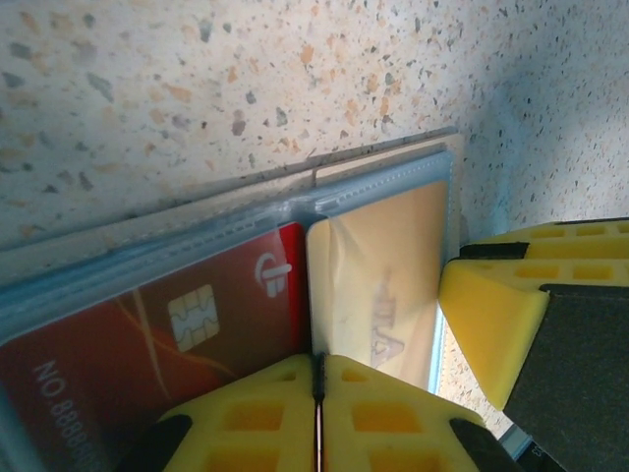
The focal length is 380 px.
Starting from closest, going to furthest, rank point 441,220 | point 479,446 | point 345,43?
point 479,446 < point 345,43 < point 441,220

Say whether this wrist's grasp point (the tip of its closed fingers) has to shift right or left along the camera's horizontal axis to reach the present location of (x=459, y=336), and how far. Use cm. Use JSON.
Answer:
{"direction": "right", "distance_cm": 4.2}

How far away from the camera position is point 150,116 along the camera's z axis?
0.06 metres

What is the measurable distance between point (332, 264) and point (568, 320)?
54mm

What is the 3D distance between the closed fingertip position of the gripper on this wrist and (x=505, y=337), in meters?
0.05

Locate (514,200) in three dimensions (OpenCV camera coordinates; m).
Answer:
(0.082, -0.014, 0.156)

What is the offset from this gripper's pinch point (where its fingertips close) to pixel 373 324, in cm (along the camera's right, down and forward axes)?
(1.5, -1.0, 1.3)

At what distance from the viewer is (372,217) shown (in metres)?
0.10

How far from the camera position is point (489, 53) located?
0.386ft

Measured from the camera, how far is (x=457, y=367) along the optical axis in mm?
163

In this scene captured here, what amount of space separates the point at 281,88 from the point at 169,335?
0.168 ft

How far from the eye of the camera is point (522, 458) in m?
0.27

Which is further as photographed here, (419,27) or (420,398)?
(419,27)

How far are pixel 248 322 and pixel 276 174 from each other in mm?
31

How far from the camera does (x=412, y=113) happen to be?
0.10 meters

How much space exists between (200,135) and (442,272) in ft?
0.29

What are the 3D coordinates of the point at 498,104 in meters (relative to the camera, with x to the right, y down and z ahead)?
(0.062, -0.044, 0.128)

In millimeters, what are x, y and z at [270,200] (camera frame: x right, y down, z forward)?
(-9, -7, 81)

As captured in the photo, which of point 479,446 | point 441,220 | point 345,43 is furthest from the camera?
point 441,220

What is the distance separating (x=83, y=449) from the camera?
0.06 m

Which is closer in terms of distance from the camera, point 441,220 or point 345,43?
point 345,43

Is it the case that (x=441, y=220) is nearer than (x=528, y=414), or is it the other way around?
(x=528, y=414)

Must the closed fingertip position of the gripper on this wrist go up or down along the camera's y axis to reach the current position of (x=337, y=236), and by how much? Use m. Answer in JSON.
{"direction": "up", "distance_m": 0.034}

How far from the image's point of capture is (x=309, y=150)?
0.277 feet

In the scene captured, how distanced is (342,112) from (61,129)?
2.18 inches

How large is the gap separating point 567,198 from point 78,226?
0.704 feet

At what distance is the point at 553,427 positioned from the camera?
0.09 metres
